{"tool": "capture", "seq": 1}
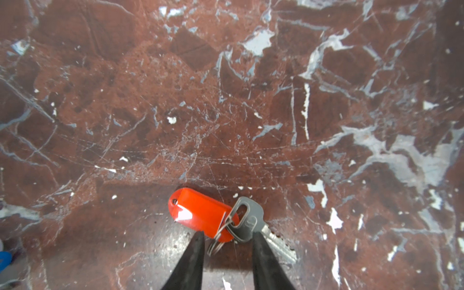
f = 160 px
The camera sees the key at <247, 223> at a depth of 10.7 cm.
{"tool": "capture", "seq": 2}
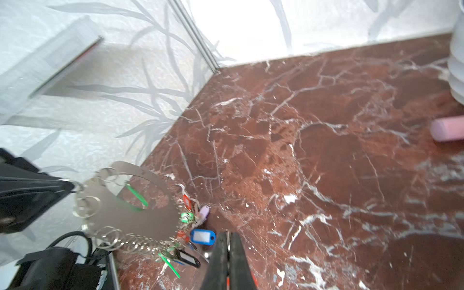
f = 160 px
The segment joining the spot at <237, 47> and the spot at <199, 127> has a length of 34.6 cm.
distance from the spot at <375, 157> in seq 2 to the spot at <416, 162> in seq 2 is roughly 3.8 cm
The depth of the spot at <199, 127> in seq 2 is 55.4 cm.
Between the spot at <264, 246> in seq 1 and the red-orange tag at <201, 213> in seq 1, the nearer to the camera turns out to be the spot at <264, 246> in seq 1.
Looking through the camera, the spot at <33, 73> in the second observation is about 41.5 cm away.
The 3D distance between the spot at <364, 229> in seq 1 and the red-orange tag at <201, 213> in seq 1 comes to 10.8 cm.
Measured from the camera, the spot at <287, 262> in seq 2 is 22.7 cm away.
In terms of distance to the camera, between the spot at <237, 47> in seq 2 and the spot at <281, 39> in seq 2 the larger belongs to the spot at <237, 47> in seq 2.
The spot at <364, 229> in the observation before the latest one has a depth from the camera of 10.8 cm.
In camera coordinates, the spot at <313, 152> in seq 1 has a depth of 11.0 cm.
